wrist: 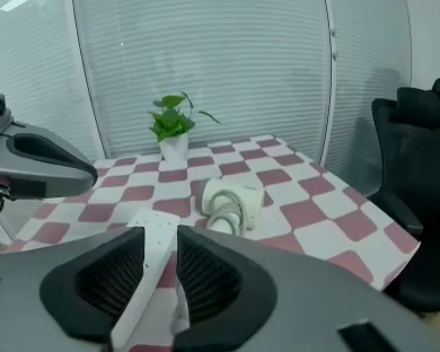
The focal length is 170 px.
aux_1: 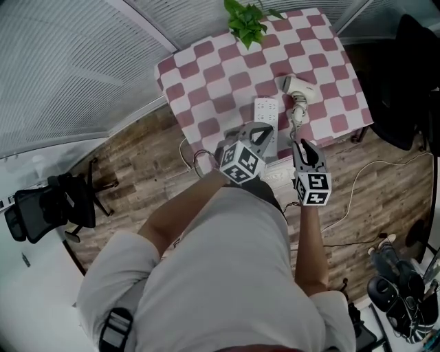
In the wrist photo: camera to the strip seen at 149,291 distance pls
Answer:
I'd estimate 8.0 inches.
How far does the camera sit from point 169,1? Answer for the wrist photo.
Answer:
The camera is 15.5 inches from point 169,1.
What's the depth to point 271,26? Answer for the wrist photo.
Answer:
It's roughly 21.5 inches from the lens.
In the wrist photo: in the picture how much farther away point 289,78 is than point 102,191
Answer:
Around 11.0 inches, I think.
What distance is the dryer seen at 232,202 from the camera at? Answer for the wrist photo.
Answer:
Its depth is about 11.6 inches.
